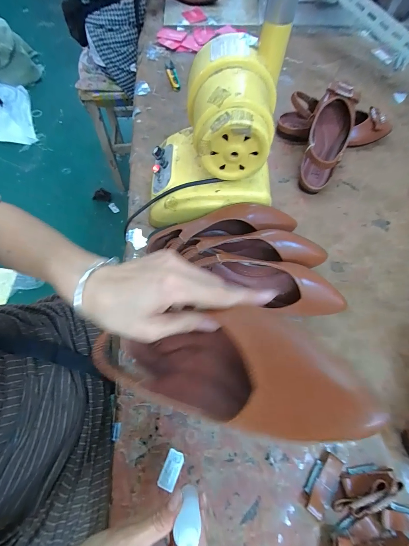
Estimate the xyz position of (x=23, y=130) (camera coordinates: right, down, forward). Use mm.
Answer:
(-1164, -913, 1566)

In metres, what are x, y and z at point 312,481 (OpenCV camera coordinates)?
(0.130, 0.250, 0.293)

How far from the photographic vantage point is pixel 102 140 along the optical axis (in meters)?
1.14

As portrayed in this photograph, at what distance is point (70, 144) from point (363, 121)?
1.81 meters

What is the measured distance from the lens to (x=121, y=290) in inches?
7.72

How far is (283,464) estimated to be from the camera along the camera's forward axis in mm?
303

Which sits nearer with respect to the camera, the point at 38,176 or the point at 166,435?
the point at 166,435

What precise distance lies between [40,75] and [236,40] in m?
2.42

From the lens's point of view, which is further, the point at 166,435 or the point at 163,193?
the point at 163,193

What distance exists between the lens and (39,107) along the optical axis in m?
1.72

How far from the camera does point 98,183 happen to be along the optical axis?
141.2 centimetres

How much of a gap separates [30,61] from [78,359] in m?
2.52

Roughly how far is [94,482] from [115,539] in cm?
21.0

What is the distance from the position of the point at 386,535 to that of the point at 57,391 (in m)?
0.44

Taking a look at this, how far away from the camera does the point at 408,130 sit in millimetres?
555

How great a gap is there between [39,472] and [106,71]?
1167mm

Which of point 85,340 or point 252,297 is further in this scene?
point 85,340

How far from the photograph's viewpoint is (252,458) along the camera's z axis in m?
0.30

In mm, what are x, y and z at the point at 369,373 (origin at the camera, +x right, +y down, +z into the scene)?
(231, 141, 341)

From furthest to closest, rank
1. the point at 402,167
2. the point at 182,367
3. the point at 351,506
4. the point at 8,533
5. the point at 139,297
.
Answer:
the point at 402,167
the point at 8,533
the point at 351,506
the point at 182,367
the point at 139,297

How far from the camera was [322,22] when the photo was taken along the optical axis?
0.67 metres

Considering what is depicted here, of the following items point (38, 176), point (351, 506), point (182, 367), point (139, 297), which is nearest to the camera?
point (139, 297)

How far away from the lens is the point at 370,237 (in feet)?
1.44
